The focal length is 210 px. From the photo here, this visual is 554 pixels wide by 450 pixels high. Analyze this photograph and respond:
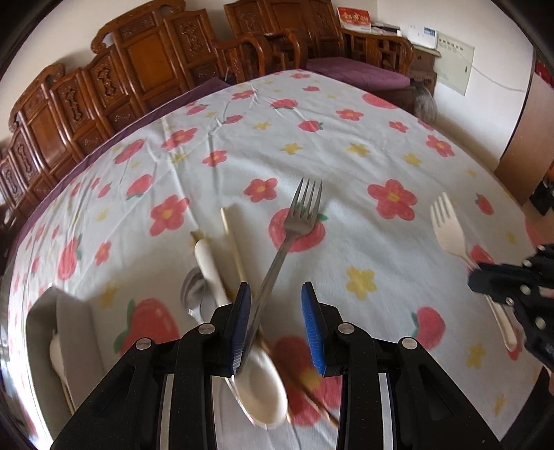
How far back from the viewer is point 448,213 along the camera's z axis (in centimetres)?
10.5

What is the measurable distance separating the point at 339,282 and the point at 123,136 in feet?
3.202

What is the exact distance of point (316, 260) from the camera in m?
0.166

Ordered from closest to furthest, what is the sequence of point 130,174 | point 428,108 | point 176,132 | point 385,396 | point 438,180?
point 385,396 → point 438,180 → point 130,174 → point 176,132 → point 428,108

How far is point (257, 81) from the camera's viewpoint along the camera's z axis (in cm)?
42.4

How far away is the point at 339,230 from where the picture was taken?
177mm

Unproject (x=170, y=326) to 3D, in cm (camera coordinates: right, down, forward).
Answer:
(-8.7, 7.5, 14.9)

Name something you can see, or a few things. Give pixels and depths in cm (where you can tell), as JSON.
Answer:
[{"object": "grey tray", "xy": [74, 332]}, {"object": "white spoon", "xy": [261, 387], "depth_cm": 11.4}, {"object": "metal fork", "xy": [292, 235], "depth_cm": 18.0}]

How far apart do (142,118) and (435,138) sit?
1.080 metres

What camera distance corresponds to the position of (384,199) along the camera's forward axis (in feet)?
0.620

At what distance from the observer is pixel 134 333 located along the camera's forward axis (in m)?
0.146

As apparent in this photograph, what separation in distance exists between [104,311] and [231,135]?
282mm

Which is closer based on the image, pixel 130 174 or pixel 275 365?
pixel 275 365

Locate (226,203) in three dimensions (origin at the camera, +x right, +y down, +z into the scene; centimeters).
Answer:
(-5.1, -3.2, 21.0)

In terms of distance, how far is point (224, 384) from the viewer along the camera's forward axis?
122 mm

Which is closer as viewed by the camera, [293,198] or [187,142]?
[293,198]

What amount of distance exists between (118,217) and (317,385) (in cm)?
29.4

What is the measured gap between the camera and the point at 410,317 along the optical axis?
12.9 cm
